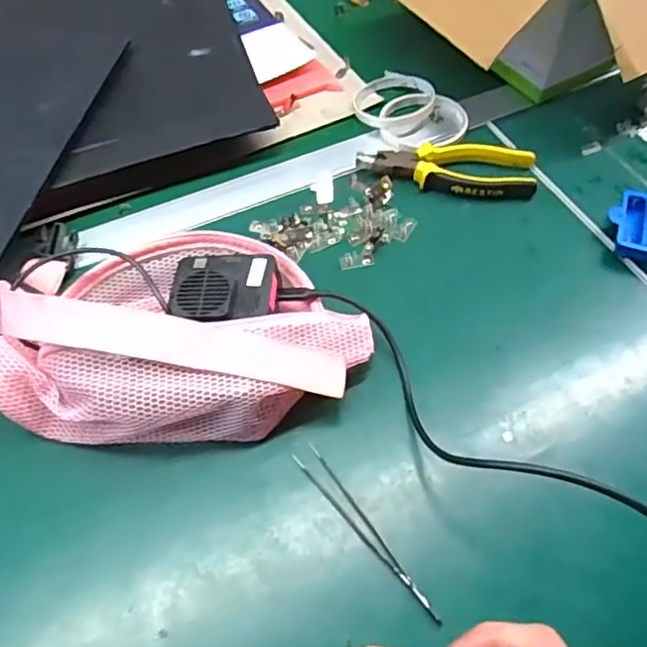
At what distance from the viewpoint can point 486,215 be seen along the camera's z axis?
52.6 cm

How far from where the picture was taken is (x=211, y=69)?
581 millimetres

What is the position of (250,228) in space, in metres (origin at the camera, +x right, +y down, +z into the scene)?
(-0.065, -0.084, 0.522)

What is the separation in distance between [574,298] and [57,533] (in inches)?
16.93

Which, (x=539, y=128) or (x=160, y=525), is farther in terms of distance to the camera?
(x=539, y=128)

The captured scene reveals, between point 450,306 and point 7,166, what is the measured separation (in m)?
0.400

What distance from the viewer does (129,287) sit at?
0.465 meters

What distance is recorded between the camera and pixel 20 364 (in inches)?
15.33

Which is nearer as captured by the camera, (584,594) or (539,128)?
(584,594)

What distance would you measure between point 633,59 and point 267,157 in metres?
0.336

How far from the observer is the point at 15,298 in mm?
389

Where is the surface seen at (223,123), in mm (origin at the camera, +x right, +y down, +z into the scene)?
(-92, -184, 537)

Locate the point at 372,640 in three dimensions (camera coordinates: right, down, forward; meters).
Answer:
(0.029, 0.186, 0.344)

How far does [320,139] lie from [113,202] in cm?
21.0

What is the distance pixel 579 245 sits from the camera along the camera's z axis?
20.07 inches

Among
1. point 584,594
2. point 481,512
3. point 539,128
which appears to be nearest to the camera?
point 584,594

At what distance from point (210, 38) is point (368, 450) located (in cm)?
45.9

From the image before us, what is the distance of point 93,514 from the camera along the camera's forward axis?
0.393 meters

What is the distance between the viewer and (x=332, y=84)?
0.617 metres

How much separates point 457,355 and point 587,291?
0.427 feet

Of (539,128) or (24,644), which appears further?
(539,128)

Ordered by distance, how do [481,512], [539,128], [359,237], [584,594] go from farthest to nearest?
[539,128], [359,237], [481,512], [584,594]

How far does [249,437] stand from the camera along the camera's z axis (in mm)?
402
